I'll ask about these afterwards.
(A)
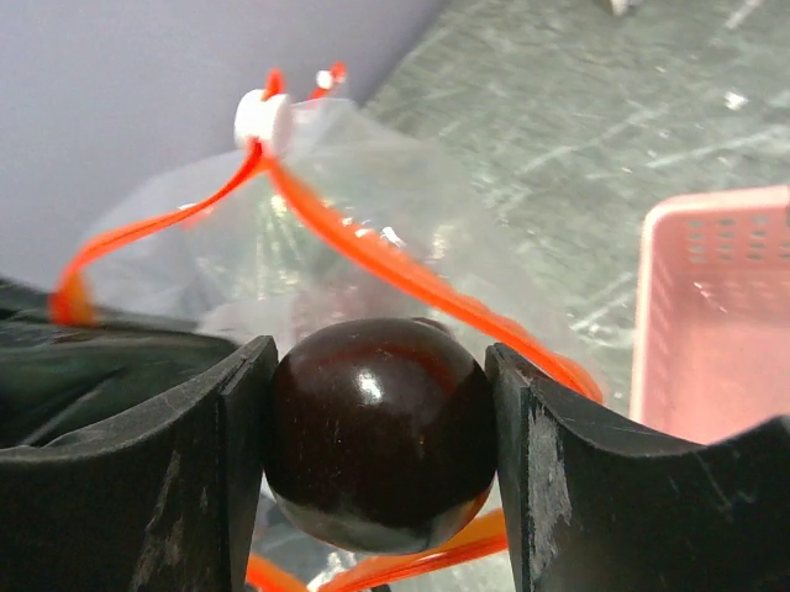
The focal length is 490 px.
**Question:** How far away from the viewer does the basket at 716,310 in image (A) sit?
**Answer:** 30.6 cm

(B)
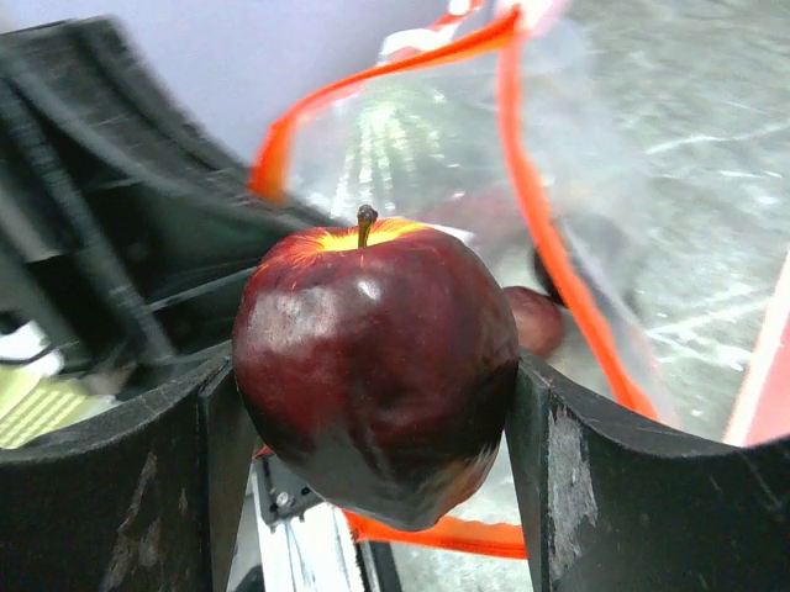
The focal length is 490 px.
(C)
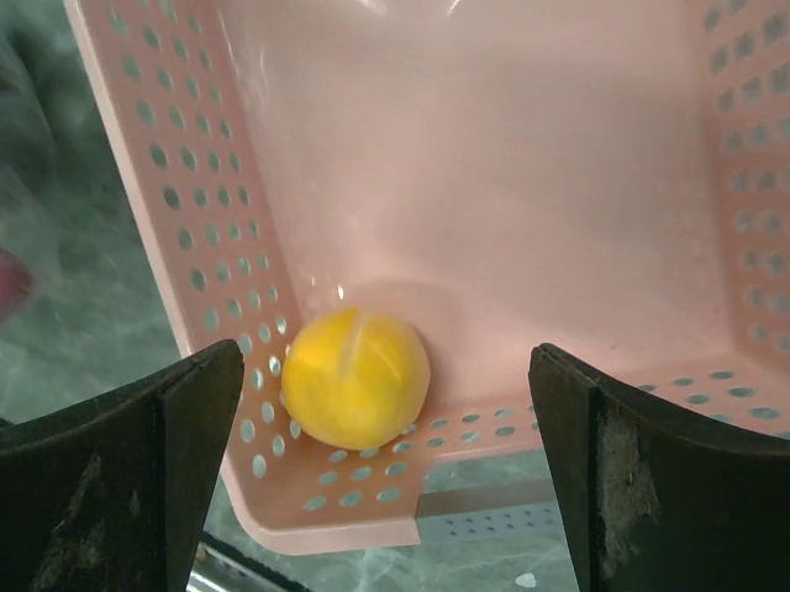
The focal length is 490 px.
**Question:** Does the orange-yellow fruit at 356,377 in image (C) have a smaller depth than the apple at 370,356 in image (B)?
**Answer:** no

